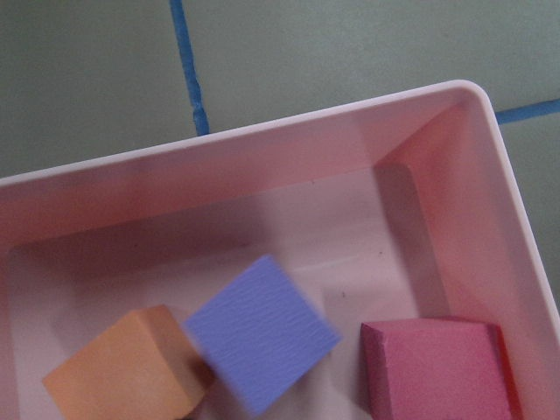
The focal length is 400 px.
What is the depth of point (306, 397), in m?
0.27
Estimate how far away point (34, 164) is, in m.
0.31
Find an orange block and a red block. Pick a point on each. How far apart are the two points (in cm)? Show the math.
Orange block: at (122, 367), depth ≈ 22.0 cm
Red block: at (437, 367), depth ≈ 22.1 cm
Offset across the image ≈ 17.2 cm
Depth offset = 22.1 - 22.0 = 0.1 cm
Total distance = √(offset across the image² + depth offset²) = √(17.2² + 0.1²) = 17.2 cm
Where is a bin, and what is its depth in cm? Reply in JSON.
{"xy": [262, 130], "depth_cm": 20.1}
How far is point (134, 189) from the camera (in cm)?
23.9
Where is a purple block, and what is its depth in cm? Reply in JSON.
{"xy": [259, 328], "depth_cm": 21.1}
